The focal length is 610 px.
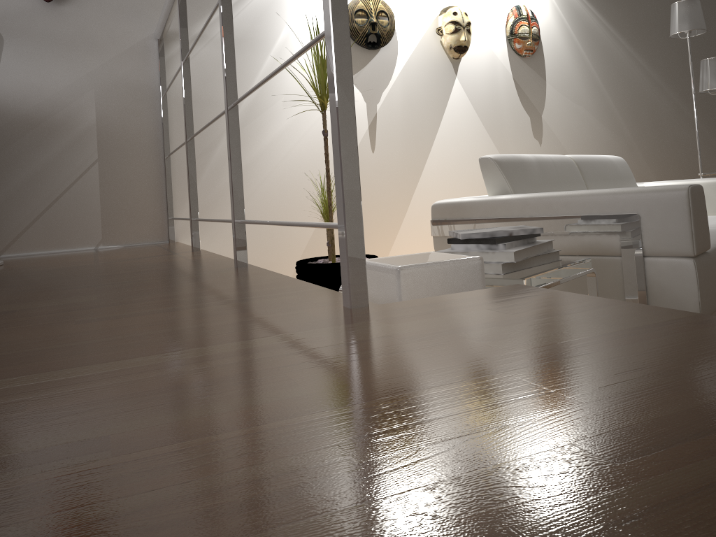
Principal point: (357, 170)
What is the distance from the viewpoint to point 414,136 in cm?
356

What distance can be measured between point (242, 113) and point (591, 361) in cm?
278

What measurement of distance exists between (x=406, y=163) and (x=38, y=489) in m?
3.21

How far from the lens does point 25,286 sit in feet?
4.82

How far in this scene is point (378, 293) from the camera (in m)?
1.19

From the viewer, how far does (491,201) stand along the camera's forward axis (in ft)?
7.03

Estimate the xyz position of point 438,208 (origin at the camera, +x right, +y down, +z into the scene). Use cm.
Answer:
(30, 14, 229)

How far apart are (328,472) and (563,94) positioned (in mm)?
3970

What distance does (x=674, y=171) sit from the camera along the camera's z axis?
4.38 meters

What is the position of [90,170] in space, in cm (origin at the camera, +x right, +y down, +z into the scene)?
(-125, 0, 286)

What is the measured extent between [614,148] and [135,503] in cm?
428

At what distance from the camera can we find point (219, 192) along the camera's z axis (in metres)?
3.09

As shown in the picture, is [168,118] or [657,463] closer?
[657,463]

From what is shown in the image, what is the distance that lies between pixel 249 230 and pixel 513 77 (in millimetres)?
1928

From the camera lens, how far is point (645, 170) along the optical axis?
4275 millimetres

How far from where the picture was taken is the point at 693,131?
4.49 m

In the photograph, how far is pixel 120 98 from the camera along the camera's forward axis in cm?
293

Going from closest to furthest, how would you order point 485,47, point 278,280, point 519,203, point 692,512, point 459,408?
1. point 692,512
2. point 459,408
3. point 278,280
4. point 519,203
5. point 485,47

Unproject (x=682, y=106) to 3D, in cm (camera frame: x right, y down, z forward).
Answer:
(236, -47, 446)

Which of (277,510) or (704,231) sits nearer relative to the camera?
(277,510)

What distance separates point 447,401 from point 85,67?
9.34 feet

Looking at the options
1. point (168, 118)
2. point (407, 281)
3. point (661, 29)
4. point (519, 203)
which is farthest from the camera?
point (661, 29)

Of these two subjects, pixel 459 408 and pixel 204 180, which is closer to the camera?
pixel 459 408
